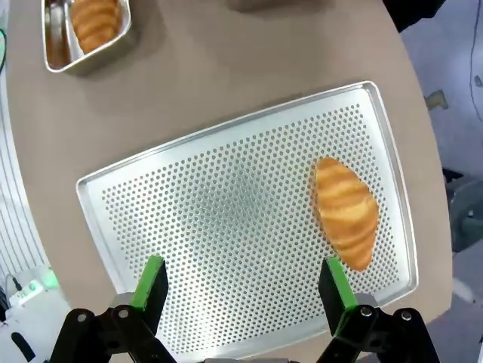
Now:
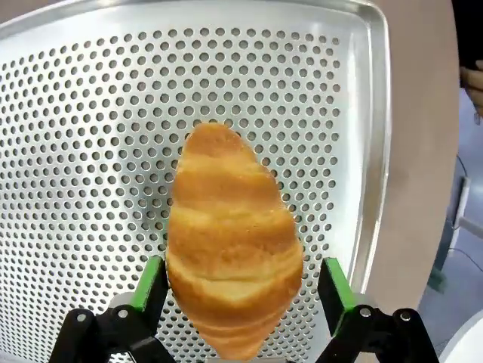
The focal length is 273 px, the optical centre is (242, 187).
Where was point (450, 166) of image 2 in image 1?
[433, 140]
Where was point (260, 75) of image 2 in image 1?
[333, 132]
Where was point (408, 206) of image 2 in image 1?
[417, 167]
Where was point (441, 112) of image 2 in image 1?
[417, 115]
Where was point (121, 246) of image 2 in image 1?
[293, 228]
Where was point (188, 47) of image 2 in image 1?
[301, 129]
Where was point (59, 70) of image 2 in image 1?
[243, 151]
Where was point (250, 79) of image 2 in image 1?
[330, 135]
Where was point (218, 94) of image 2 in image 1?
[320, 145]
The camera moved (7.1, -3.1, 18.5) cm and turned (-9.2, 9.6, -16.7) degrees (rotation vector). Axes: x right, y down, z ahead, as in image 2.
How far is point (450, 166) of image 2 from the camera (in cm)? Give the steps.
Same point in image 1: (433, 140)
Lens distortion: too large to triangulate
Estimated depth: about 16.8 cm
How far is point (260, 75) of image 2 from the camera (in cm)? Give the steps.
Same point in image 1: (333, 132)
Lens distortion: too large to triangulate
Estimated depth: about 13.6 cm
